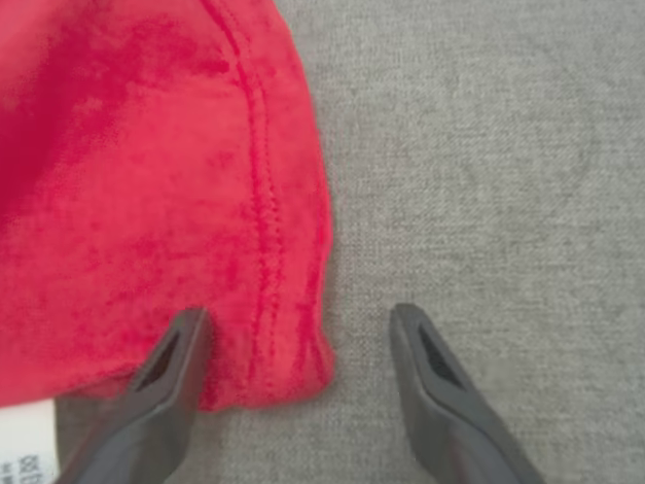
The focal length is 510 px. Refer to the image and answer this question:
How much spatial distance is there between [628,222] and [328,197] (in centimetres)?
6.5

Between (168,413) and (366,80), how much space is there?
0.104 m

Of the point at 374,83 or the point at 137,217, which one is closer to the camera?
the point at 137,217

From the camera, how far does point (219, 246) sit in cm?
11.7

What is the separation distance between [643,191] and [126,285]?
117 millimetres

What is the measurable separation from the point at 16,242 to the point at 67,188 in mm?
18

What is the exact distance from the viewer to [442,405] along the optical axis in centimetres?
7.8

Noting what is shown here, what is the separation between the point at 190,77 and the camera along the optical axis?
0.147 meters

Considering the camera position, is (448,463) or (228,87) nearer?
(448,463)

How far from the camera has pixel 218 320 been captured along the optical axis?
10.9 cm

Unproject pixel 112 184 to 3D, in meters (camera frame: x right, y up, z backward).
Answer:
(-0.053, 0.014, -0.129)

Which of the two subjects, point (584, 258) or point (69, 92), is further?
point (69, 92)

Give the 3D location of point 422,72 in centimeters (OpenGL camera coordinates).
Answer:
(2.7, 4.6, -14.4)

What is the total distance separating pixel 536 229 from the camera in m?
0.110

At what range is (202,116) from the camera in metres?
0.138

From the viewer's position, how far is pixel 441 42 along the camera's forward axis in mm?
149

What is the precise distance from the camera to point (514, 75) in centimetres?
13.7

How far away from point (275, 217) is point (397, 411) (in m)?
0.052

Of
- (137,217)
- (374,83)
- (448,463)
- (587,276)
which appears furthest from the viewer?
(374,83)

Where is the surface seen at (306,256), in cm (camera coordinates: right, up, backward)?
(-0.4, -0.3, -11.3)

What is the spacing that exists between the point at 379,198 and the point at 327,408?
0.168ft

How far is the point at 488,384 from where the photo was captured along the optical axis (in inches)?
3.70

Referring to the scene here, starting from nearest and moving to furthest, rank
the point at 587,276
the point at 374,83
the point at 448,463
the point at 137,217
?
the point at 448,463
the point at 587,276
the point at 137,217
the point at 374,83
